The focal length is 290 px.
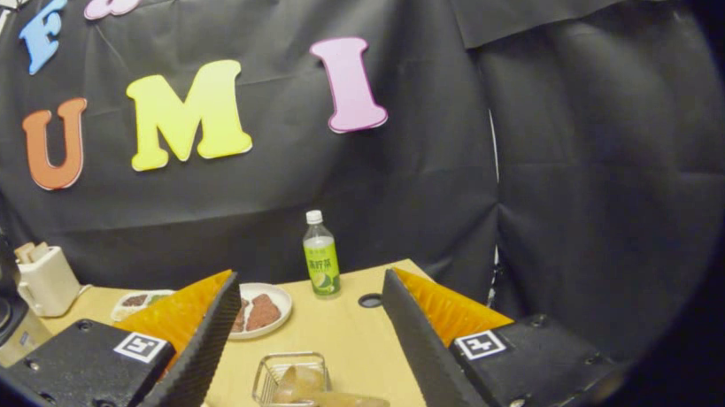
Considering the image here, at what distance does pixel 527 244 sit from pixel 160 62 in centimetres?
130.8

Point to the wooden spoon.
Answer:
(325, 396)

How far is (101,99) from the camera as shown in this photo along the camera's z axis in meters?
0.506

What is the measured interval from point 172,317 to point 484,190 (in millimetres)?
962

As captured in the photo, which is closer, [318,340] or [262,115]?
[318,340]

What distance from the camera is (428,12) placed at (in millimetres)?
743

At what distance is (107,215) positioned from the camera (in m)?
0.563

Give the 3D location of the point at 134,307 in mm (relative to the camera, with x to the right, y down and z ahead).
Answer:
(-479, 296, 454)

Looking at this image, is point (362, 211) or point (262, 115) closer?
point (262, 115)

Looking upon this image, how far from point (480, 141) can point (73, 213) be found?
50.99 inches

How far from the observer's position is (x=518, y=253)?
35.12 inches

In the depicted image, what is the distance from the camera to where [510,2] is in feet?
1.832

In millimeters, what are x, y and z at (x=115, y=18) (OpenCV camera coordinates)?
(-745, -651, 452)

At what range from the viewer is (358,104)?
28.66 inches

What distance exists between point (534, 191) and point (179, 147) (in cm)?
104.0

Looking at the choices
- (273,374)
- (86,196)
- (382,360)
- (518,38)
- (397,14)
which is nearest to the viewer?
(273,374)

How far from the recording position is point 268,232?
73.2cm

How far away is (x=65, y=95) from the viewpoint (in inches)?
17.52

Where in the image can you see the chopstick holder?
(291,389)
